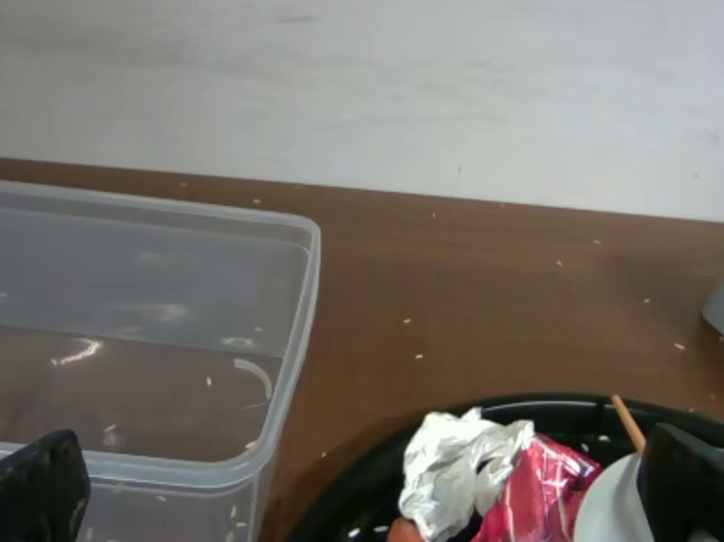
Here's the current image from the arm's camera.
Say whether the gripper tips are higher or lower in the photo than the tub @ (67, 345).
lower
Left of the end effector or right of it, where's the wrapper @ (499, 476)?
right
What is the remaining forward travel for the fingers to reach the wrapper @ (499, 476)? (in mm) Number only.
131
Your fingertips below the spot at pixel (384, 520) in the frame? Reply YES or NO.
NO
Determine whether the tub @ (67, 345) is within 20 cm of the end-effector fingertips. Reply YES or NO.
NO
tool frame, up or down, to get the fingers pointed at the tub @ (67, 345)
down
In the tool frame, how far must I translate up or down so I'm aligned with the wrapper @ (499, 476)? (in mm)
145 down
